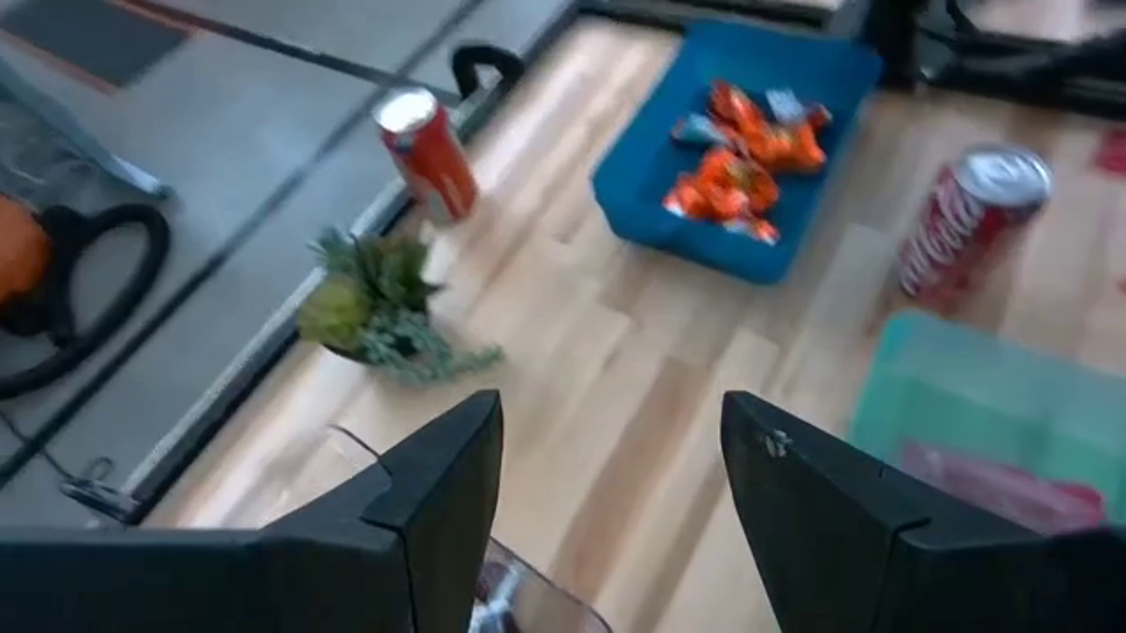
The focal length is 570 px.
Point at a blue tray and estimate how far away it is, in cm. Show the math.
Pixel: (760, 58)
Edge pixels: (649, 98), (825, 181)
Size in pixels = √((825 − 649)² + (181 − 98)²) = 195 px
Actual size ≈ 18.9 cm
Depth = focal length × actual size / size in pixels = 570 × 18.9 / 195 = 55.2 cm
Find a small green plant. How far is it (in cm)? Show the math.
Pixel: (361, 315)
Edge pixels: (378, 366), (425, 262)
Size in pixels = √((425 − 378)² + (366 − 262)²) = 114 px
Actual size ≈ 9.5 cm
Depth = focal length × actual size / size in pixels = 570 × 9.5 / 114 = 47.5 cm
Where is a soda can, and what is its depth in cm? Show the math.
Pixel: (412, 116)
Edge pixels: (398, 92), (461, 218)
Size in pixels = √((461 − 398)² + (218 − 92)²) = 141 px
Actual size ≈ 13.1 cm
Depth = focal length × actual size / size in pixels = 570 × 13.1 / 141 = 53.0 cm
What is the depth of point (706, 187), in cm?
52.4
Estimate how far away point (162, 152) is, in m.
2.197
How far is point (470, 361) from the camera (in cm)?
50.1
